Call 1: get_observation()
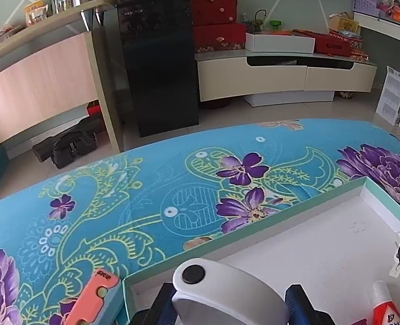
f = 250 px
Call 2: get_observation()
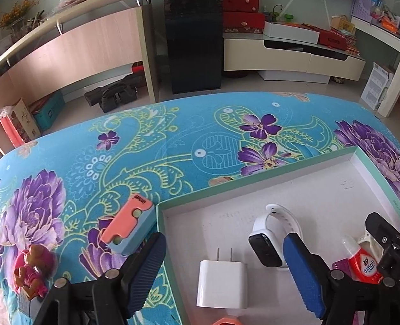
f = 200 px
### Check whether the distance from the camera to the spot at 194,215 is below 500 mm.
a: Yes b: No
a

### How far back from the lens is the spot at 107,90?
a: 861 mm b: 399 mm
a

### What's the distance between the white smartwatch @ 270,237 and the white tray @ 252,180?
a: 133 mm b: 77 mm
b

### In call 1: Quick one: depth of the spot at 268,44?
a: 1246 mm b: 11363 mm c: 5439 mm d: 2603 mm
a

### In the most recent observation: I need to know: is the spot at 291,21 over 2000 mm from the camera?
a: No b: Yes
a

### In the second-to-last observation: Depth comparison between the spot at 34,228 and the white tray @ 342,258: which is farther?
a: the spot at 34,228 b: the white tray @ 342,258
a

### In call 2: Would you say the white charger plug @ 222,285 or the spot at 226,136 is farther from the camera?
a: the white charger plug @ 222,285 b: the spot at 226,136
b

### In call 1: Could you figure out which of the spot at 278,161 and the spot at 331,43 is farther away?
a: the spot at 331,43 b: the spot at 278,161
a

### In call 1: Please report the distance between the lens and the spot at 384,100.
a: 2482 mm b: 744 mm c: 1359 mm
c

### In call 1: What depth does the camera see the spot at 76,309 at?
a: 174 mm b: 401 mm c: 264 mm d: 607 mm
a

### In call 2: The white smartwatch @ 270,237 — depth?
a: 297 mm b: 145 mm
b

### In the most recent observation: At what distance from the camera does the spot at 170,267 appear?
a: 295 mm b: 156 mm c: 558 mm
b

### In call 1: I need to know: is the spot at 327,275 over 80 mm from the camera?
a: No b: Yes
b

